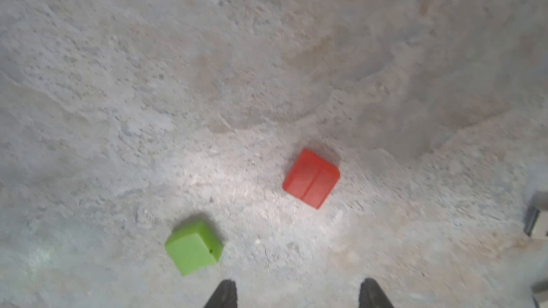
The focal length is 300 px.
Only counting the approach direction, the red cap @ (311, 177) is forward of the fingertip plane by 3cm.
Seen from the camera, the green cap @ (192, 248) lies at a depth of 13cm.
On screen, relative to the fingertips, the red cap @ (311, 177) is higher.
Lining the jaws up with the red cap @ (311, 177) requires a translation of 0cm to the right and 2cm up.
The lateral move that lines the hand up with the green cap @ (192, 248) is 5cm to the left.
